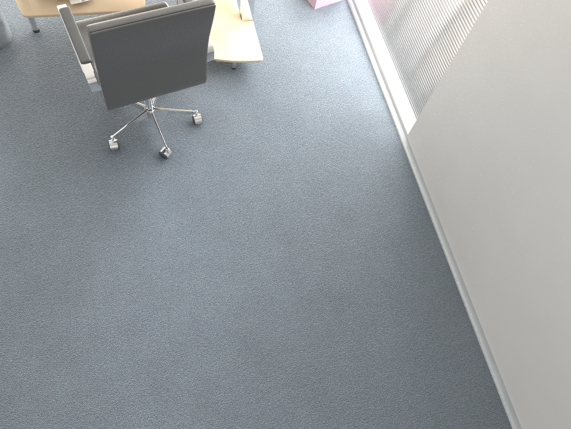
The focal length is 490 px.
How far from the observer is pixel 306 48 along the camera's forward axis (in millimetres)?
3295

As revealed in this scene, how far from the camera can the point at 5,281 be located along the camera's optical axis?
236 cm

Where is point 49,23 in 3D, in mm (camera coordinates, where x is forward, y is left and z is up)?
(3095, 1475, 1195)

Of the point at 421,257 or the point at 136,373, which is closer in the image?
the point at 136,373

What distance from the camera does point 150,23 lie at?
1840 millimetres

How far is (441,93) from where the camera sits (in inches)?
102

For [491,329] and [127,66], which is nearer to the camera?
[127,66]

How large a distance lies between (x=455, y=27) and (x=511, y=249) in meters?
1.15

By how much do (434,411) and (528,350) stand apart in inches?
20.6

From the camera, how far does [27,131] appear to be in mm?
2731

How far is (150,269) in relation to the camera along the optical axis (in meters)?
2.48

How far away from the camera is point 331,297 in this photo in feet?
8.33

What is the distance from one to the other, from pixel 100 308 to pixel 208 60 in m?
1.28

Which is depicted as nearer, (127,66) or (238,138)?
(127,66)

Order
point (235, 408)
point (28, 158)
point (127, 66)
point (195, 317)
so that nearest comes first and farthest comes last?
point (127, 66) → point (235, 408) → point (195, 317) → point (28, 158)

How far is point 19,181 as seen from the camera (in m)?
2.59

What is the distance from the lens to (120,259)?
8.13ft

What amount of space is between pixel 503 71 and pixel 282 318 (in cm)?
151

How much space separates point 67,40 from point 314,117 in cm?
160

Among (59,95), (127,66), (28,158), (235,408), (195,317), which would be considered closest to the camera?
(127,66)

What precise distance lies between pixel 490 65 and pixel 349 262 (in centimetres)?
117

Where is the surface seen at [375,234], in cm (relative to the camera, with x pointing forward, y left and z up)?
(274, -50, -11)

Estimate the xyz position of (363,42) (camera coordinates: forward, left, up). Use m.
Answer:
(3.39, -0.53, 1.18)
